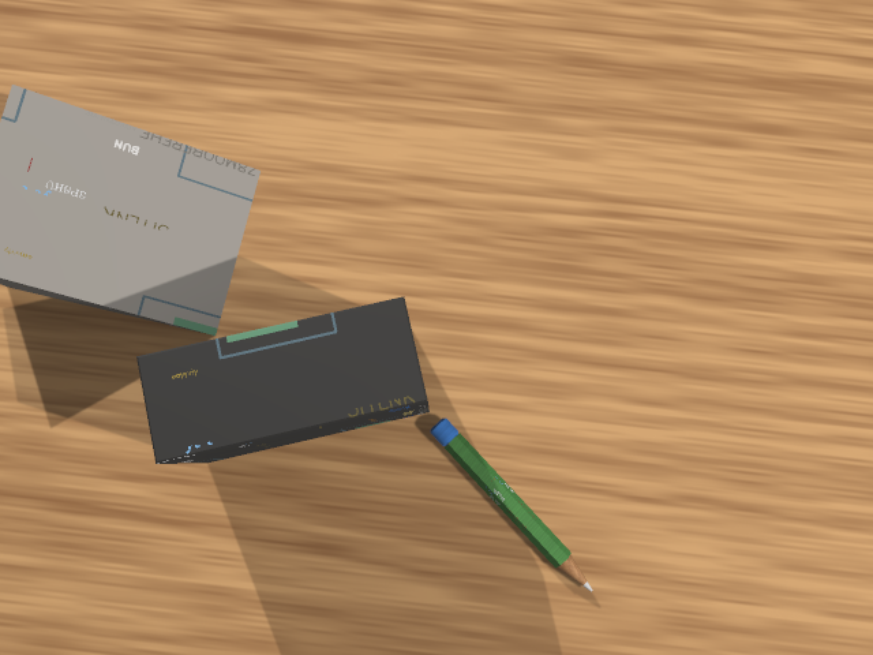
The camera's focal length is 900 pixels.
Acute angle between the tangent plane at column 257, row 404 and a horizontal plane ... 0 degrees
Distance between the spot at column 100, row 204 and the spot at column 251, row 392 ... 132 mm
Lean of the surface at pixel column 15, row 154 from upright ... 65 degrees
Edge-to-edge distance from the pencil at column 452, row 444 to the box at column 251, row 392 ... 6 mm
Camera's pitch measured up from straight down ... 8 degrees
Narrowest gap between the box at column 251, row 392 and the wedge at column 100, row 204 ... 16 mm
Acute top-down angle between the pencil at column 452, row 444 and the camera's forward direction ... 43 degrees
